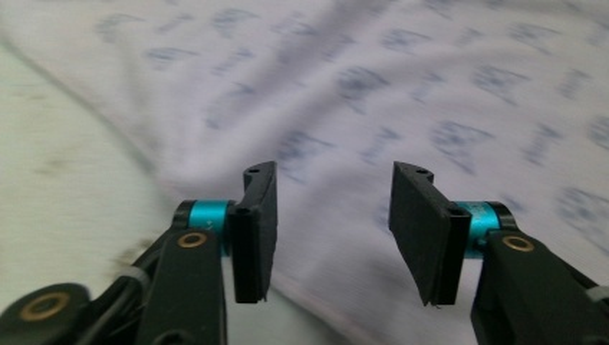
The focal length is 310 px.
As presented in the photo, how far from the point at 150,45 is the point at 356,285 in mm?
191

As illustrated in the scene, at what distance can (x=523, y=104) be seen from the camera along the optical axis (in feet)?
0.552

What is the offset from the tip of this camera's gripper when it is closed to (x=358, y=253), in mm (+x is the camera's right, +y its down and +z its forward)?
(12, 26, 15)

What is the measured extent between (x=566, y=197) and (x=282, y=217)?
128 millimetres

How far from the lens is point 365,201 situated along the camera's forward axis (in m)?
0.140

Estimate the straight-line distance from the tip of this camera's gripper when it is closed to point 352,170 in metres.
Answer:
0.039

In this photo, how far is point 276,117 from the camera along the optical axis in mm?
167

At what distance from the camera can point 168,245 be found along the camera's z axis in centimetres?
6.5

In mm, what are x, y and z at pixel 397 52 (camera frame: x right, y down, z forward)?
(57, -74, 191)

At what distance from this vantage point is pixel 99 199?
5.64 inches

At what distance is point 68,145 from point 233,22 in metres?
0.126

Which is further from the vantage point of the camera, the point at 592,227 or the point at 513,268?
the point at 592,227

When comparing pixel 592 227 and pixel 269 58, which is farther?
pixel 269 58

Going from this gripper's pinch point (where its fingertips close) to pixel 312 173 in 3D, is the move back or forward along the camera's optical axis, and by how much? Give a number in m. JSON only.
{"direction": "forward", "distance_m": 0.035}

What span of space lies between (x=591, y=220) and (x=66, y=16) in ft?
1.083

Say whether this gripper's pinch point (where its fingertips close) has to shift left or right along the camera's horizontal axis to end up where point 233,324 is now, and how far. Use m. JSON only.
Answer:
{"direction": "left", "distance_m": 0.036}

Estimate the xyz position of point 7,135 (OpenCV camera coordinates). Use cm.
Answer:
(-15.7, -1.9, 16.3)

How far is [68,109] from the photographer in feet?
0.565

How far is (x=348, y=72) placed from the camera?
0.600 feet

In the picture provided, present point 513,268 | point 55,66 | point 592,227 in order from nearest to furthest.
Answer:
point 513,268
point 592,227
point 55,66

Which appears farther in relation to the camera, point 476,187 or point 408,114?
point 408,114

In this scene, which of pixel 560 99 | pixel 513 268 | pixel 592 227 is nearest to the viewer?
pixel 513 268

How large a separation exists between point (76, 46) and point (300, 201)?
0.605 feet

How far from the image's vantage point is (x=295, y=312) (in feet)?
0.385

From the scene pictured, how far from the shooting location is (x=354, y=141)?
15.7 centimetres

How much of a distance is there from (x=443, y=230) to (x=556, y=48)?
19.5 cm

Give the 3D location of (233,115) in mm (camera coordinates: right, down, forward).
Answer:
(-38, -31, 168)
